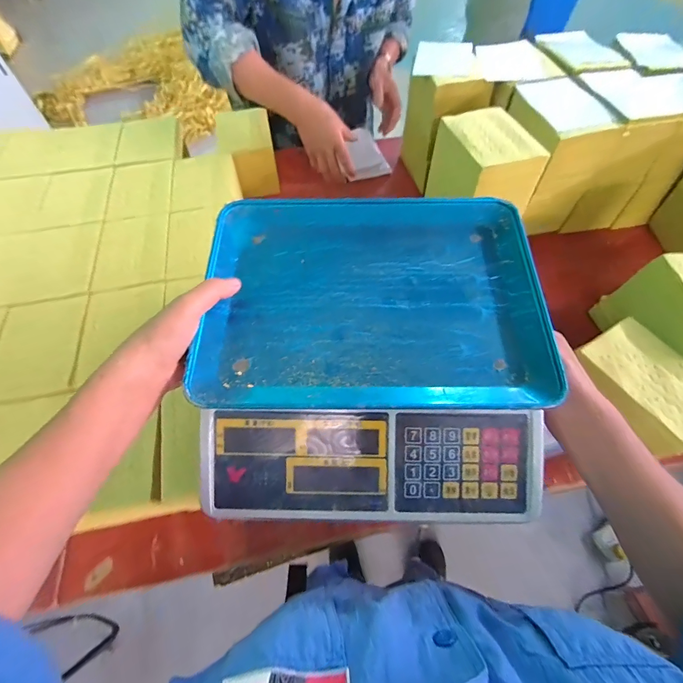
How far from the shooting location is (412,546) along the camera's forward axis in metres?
1.17

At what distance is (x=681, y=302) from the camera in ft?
1.61

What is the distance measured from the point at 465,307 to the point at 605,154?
1.679 ft

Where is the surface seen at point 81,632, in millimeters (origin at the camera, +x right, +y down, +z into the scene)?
(-673, 754, 901)

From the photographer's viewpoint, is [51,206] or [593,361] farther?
[51,206]

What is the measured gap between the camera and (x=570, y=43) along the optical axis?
70.6 centimetres

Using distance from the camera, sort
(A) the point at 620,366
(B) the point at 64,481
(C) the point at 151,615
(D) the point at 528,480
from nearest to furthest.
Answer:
(B) the point at 64,481
(D) the point at 528,480
(A) the point at 620,366
(C) the point at 151,615

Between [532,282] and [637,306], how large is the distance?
35.9cm

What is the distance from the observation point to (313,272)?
36.7cm

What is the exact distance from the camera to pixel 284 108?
2.224ft

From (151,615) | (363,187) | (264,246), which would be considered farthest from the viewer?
(151,615)

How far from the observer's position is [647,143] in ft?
1.98

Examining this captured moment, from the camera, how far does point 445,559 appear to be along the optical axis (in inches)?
47.78

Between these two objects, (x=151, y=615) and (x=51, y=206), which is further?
(x=151, y=615)

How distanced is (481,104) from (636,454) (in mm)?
656

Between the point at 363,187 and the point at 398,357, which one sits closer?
the point at 398,357

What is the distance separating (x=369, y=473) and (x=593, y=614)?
51.78 inches

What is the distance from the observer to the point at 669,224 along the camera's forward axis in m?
0.70

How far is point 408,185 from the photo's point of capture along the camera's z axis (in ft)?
2.73

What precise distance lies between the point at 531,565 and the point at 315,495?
1239mm

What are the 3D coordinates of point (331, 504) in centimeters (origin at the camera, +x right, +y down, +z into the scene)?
(-0.9, 15.3, 32.8)

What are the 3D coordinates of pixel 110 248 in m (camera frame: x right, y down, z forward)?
(-0.386, -0.155, 0.582)

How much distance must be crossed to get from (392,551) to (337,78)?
1380 mm
